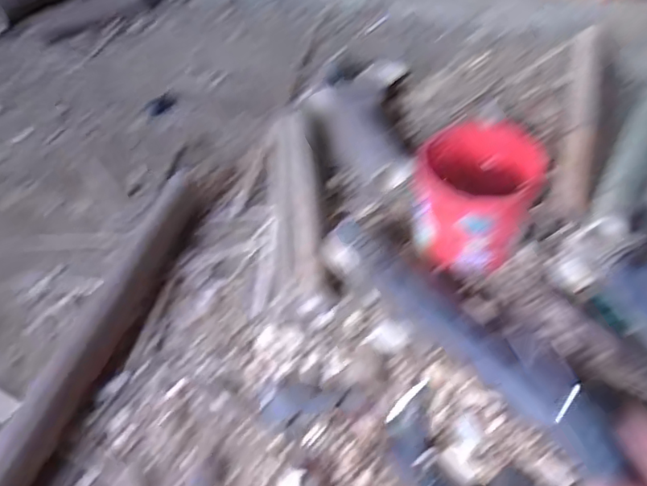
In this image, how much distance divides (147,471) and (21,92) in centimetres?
84.0

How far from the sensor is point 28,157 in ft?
3.363

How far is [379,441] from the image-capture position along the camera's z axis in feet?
2.039

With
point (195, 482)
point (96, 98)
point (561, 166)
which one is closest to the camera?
point (195, 482)

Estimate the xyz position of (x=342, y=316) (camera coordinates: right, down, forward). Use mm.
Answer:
(24, 92, 727)

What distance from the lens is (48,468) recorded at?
0.648 metres

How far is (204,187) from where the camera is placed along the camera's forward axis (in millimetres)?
896

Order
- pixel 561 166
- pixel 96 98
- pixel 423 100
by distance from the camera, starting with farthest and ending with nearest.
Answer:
pixel 96 98 > pixel 423 100 > pixel 561 166

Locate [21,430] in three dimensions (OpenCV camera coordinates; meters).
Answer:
(-0.327, 0.203, 0.632)

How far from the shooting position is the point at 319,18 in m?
1.145

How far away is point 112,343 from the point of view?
2.421 feet

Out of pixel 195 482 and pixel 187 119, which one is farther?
pixel 187 119

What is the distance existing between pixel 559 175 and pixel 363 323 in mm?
341

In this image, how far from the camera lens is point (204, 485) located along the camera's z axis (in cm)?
61.1

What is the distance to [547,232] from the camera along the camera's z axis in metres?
0.742

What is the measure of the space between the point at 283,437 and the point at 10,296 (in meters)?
0.464

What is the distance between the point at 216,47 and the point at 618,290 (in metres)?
0.850

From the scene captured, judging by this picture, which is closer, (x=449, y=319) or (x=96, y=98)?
(x=449, y=319)

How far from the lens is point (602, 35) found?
0.976 meters

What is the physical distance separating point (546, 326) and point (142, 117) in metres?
0.766

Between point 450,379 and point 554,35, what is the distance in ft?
2.413

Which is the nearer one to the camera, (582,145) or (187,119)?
(582,145)

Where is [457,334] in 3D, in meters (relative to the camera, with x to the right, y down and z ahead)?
(0.149, 0.101, 0.649)
